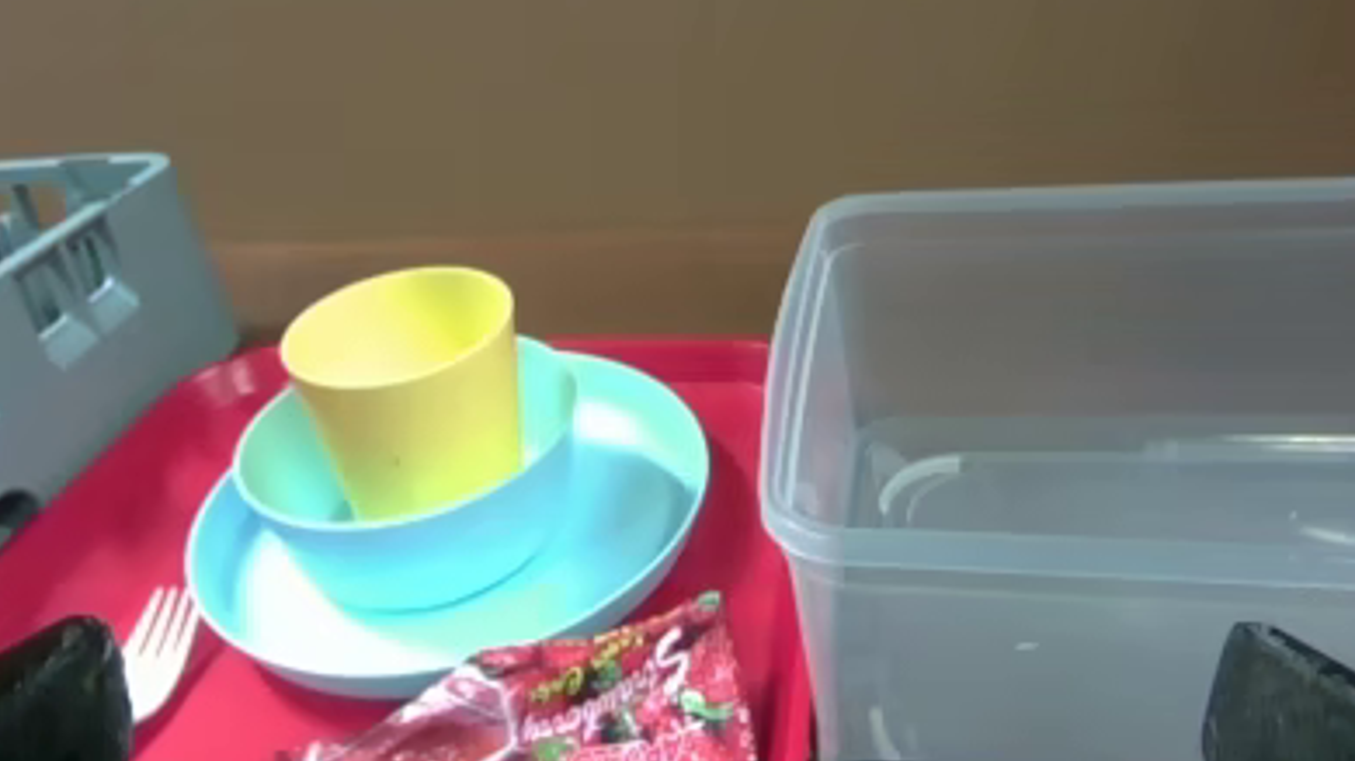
Question: To get to the small yellow plastic cup, must the red tray at [88, 561] move right or left in the picture?
Answer: right

Question: If the robot picked up the small yellow plastic cup, which way would it have to carry it in the image to reach the red tray at [88, 561], down or up?
Answer: down

Question: If the robot picked up the bowl at [404, 561], which horizontal direction would it need to carry it to reach the red tray at [88, 561]?
Answer: left

Question: right or left: where does the light blue plate at [356, 651] have to go to get to the red tray at [88, 561]?
Answer: left

Question: is the small yellow plastic cup too wide for a gripper opening of 100 millimetres? Write 1 for yes and 0 for no.
Answer: 0

Question: On screen, must the small yellow plastic cup move down or up to reach the bowl at [404, 561]?
Answer: down

Question: Should the light blue plate at [356, 651] go down or up in the frame in order to reach the small yellow plastic cup?
Answer: up

